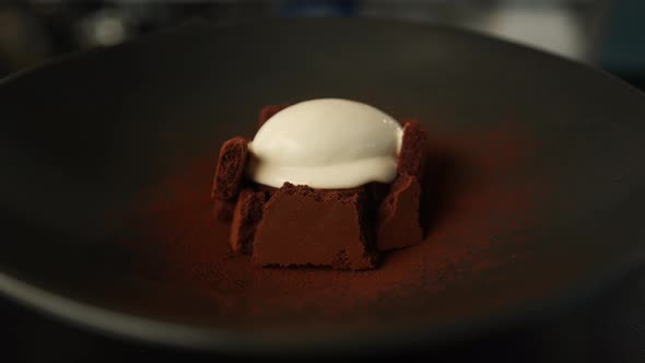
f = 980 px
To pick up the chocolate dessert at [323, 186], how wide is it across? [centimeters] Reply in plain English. The chocolate dessert at [323, 186] measures 7.9 centimeters across.
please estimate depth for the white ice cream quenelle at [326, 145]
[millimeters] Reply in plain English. The camera is separated from the white ice cream quenelle at [326, 145] by 373 millimeters.
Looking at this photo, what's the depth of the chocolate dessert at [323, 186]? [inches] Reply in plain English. Measured from the camera, the chocolate dessert at [323, 186] is 14.5 inches away.
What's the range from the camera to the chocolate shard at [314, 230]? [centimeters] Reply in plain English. The camera sees the chocolate shard at [314, 230] at a depth of 35.0 centimeters.
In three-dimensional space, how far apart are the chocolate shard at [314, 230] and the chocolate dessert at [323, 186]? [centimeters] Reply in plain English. As the crow flies, the chocolate shard at [314, 230] to the chocolate dessert at [323, 186] is 2.5 centimeters.
